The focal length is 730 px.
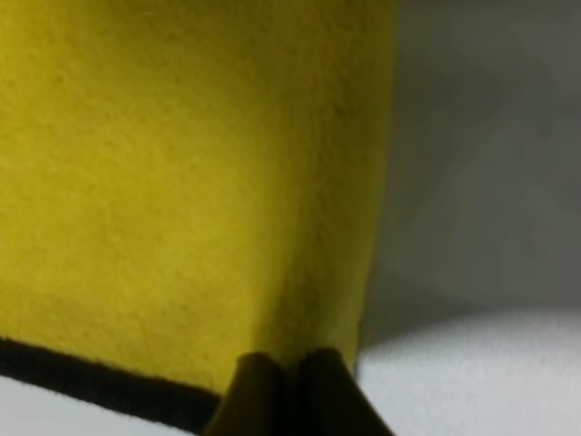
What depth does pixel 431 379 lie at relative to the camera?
12.5 cm

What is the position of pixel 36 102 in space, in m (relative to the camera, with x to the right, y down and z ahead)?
(-0.042, -0.019, 0.122)

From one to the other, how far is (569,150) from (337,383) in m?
0.05

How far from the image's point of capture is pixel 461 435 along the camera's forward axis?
0.12 m

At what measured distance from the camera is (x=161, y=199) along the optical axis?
0.12 metres

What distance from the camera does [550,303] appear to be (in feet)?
0.37

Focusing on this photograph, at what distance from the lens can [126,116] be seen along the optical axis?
118mm

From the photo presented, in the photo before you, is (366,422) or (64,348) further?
(64,348)

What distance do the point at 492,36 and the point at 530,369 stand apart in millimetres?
51

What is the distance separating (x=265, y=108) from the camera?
111 millimetres

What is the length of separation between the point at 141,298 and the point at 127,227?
13 millimetres

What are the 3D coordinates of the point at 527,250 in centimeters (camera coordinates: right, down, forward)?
(3.6, 0.5, 11.3)

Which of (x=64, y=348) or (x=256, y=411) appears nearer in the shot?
(x=256, y=411)

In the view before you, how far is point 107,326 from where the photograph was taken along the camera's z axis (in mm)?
133

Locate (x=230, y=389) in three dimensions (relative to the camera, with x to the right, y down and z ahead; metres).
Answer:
(-0.009, 0.025, 0.108)

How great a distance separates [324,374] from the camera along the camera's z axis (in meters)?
0.11

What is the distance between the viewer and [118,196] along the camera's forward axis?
123mm

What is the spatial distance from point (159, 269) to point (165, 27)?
0.133 feet
